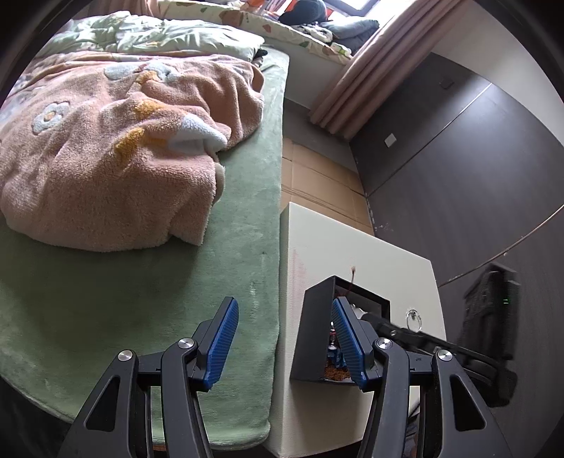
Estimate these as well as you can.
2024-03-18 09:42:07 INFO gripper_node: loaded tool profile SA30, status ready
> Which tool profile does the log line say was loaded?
The log line says tool profile SA30 was loaded.
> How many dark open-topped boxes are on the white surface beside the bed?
One box
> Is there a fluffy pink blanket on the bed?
Yes, a fluffy pink blanket is lying on the bed.
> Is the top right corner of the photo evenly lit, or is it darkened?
The top right corner is darkened, with a black curved edge around the view.
> Between the white table seen at [388, 254] and the surface at [384, 109], which is at greater depth?
The surface at [384, 109]
> What's the straight distance from the surface at [292, 294] over to the white table seen at [388, 254]? No need to be exact.
About 26 cm
